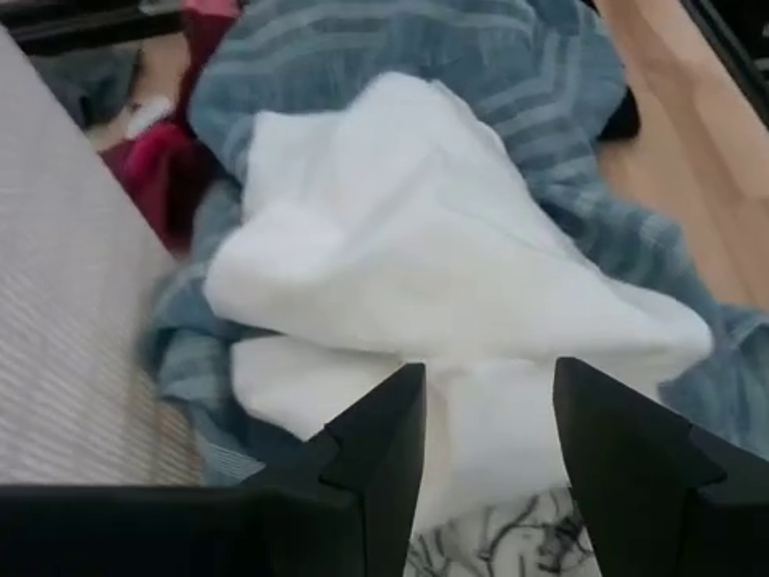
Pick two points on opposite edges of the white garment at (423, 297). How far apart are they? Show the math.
True size ~ 11.9 cm
Edge pixels: (299, 435), (524, 188)
Size in the image = sqrt((524 - 299)**2 + (435 - 188)**2) = 334 px
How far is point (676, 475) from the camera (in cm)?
6.3
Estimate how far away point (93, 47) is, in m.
0.457
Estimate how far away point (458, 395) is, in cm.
15.3
